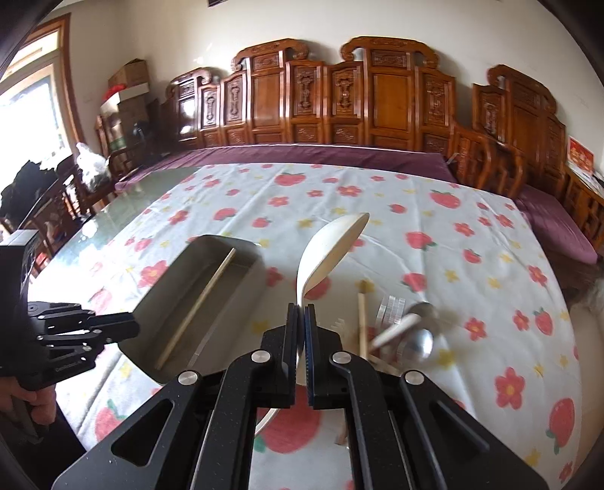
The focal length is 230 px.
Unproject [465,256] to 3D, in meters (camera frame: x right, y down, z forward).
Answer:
(0.272, 0.003, 0.314)

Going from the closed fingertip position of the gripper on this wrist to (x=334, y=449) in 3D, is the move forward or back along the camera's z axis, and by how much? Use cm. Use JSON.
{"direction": "forward", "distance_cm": 2.7}

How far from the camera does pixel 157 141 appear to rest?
151.5 cm

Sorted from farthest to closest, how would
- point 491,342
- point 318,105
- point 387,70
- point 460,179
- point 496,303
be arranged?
point 318,105, point 387,70, point 460,179, point 496,303, point 491,342

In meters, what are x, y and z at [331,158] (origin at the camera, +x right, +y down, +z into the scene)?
(0.135, -0.428, 0.965)

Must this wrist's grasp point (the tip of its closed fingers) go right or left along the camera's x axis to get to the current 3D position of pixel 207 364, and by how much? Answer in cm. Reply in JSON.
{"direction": "left", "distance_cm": 9.4}

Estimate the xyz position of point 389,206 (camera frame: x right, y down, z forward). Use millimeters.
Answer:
(178, -96, 435)

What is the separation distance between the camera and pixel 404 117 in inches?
37.06

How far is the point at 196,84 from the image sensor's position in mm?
1219

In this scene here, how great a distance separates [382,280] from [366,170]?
0.38 metres

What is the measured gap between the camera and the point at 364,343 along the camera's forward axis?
226mm

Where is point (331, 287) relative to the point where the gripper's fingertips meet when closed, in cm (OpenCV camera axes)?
(3.9, 0.6, 17.3)

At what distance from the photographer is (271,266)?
1.119ft

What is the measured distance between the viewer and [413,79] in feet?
2.67

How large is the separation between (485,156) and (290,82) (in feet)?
3.53

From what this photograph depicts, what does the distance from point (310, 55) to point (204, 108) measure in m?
0.82

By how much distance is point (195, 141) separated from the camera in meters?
1.45

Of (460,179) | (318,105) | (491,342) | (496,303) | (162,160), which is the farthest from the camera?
(162,160)

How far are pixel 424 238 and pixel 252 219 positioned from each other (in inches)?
12.59

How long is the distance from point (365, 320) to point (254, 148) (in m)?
1.23

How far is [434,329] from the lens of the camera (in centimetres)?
23.1

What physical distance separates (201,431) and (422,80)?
1.35 metres

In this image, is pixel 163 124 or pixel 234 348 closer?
pixel 234 348

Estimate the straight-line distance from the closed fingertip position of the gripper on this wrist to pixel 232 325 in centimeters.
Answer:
14.1

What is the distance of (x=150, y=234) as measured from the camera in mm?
453

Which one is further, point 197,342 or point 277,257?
point 277,257
